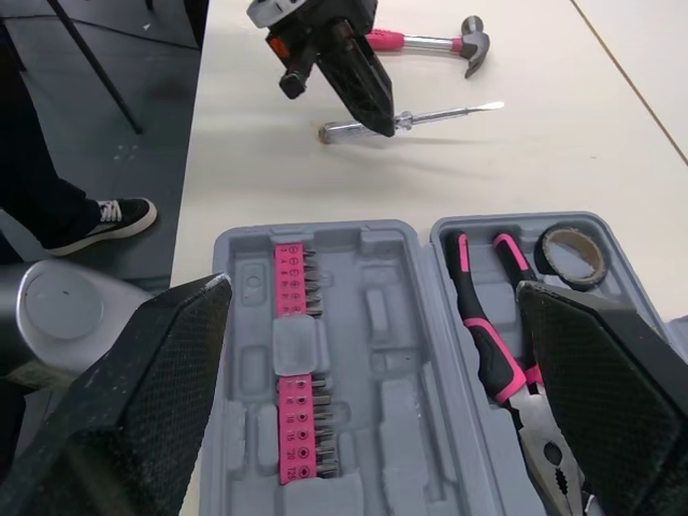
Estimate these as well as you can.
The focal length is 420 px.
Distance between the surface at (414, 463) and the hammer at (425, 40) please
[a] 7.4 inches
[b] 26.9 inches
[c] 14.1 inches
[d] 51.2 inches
[c]
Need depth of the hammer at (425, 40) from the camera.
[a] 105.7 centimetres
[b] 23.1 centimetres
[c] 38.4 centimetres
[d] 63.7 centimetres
[c]
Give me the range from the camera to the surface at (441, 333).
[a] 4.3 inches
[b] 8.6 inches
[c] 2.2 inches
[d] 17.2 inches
[b]
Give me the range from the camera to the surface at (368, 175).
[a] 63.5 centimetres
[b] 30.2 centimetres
[b]
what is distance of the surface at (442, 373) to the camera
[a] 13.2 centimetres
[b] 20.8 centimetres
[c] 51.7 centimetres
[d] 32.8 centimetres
[b]
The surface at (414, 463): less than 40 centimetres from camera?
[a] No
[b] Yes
[b]
